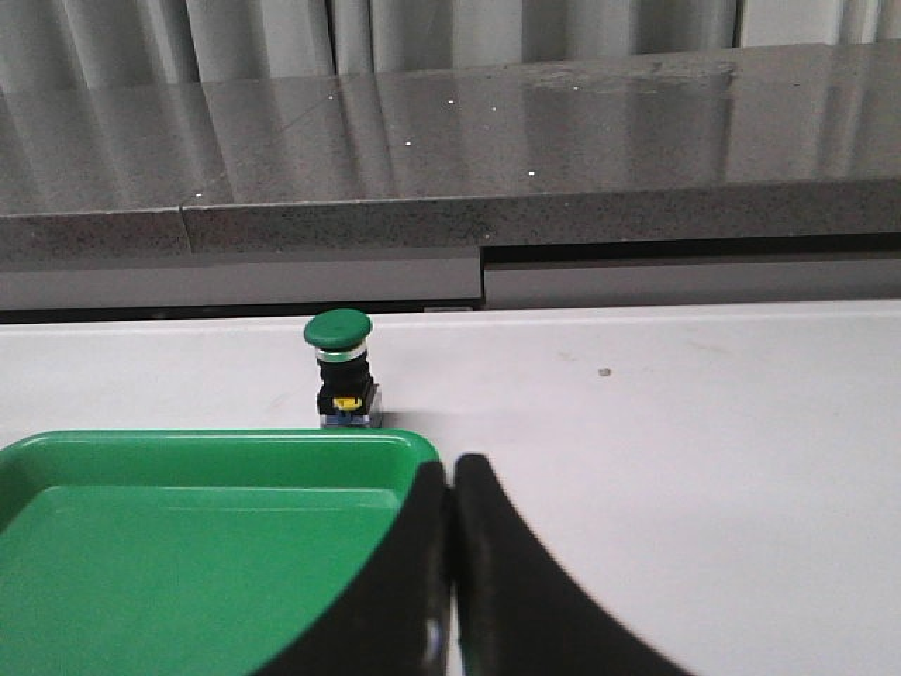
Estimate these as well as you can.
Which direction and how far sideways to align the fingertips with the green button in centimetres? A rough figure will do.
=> 7cm to the left
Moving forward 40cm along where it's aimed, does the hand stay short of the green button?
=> no
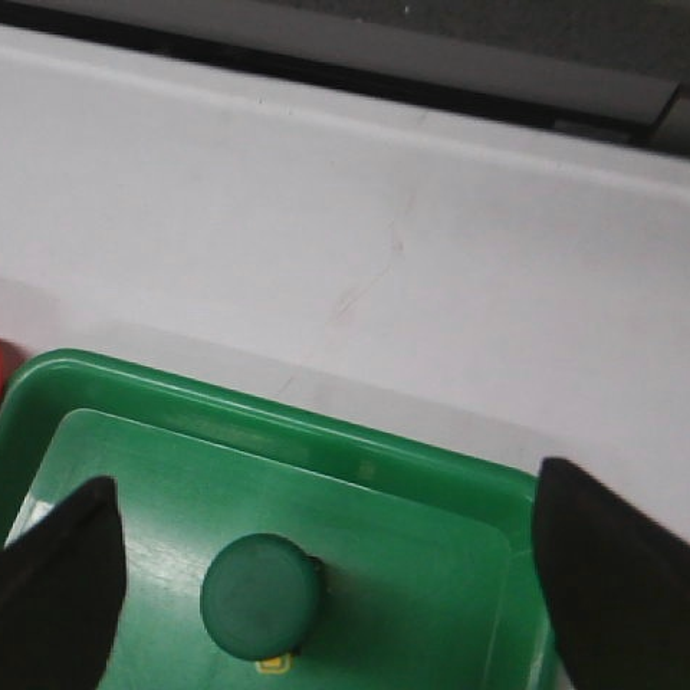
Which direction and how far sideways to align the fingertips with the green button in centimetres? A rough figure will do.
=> 2cm to the left
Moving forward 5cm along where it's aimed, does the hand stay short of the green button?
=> yes
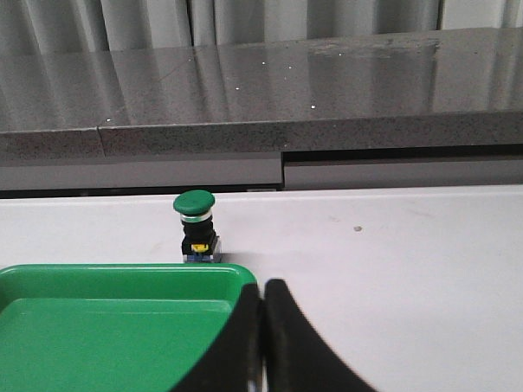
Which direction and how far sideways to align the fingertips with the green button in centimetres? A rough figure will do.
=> 6cm to the left
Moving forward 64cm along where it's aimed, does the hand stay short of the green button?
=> no
